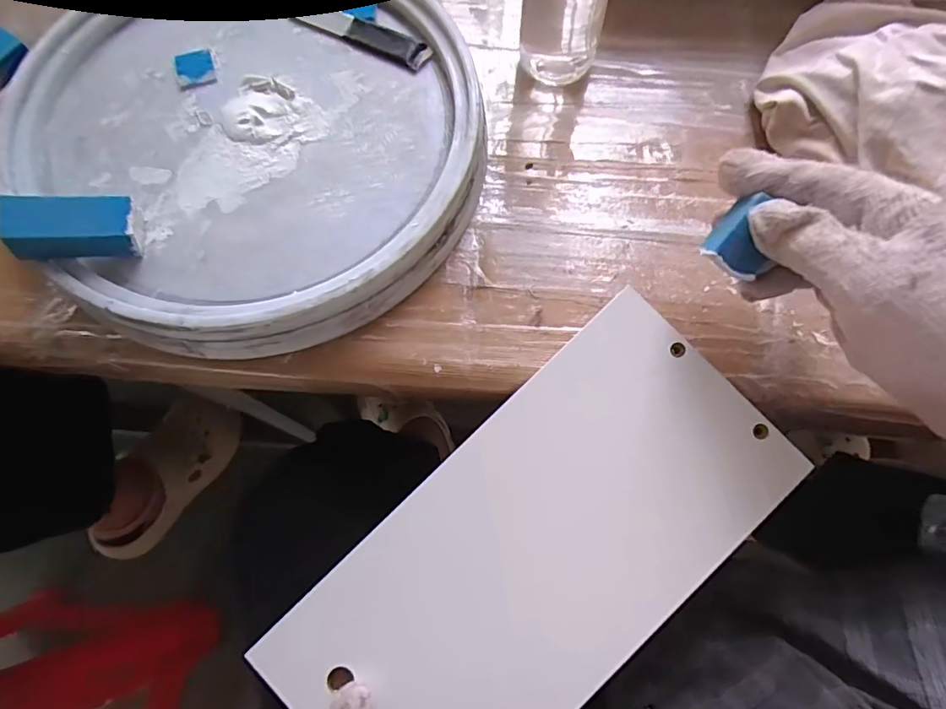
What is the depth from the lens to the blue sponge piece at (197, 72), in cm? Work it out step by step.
Edges: (175, 74), (214, 64)
Actual span across the line of sight: about 2.7 cm
Span in pixels = sqrt((214 - 175)^2 + (74 - 64)^2) = 40 px
Focal length: about 520 px
Depth = focal length * actual span / span in pixels = 520 * 2.7 / 40 = 35.1 cm
